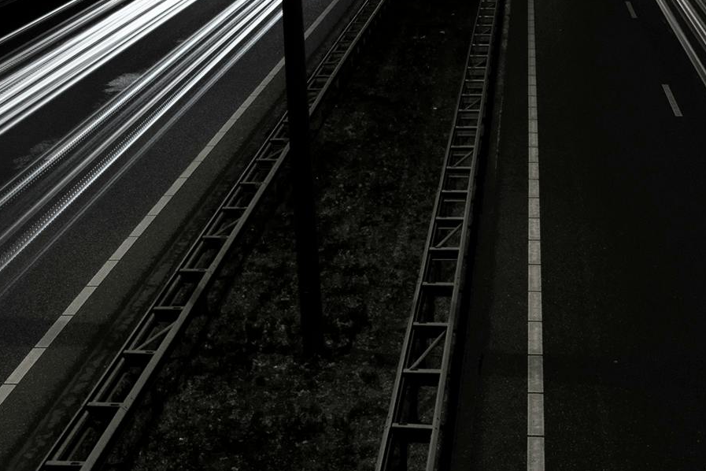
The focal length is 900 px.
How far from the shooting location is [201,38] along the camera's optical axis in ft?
76.9

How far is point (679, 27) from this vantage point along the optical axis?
2331 centimetres

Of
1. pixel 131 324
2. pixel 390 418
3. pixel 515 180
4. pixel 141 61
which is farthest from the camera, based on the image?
pixel 141 61

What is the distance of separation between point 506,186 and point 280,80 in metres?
7.37

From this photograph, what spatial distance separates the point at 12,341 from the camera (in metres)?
10.9

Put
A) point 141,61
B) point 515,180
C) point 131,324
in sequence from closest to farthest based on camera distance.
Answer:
point 131,324 → point 515,180 → point 141,61

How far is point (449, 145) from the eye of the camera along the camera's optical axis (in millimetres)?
15340

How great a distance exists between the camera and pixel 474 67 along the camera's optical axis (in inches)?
788

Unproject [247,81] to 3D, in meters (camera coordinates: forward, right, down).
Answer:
(20.04, -2.29, -3.39)

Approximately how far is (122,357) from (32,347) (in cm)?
135

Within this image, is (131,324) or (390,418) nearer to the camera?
(390,418)

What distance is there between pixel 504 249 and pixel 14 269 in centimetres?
664

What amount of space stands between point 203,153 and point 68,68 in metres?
6.95

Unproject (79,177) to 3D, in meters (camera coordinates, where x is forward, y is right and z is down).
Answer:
(15.33, -4.48, -0.96)

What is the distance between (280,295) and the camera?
38.8 feet

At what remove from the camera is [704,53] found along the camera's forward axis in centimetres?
2120

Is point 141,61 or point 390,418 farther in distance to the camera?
point 141,61

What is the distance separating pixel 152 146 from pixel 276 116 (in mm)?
2517

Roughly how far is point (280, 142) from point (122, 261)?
15.1ft

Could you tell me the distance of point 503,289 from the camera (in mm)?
11502

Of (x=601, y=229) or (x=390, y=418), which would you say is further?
(x=601, y=229)

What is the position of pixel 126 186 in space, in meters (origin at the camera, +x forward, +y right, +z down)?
(14.97, -3.65, -0.80)

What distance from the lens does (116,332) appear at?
11.0m
